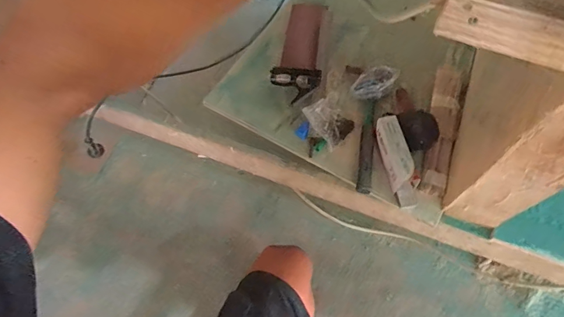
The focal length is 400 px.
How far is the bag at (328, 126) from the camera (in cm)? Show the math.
Endpoints: (310, 104), (343, 140)
Real span ~ 9.2 cm
Span in the image = sqrt((343 - 310)**2 + (140 - 104)**2) = 49 px
Distance = focal length * real span / span in the image = 400 * 9.2 / 49 = 75.1 cm
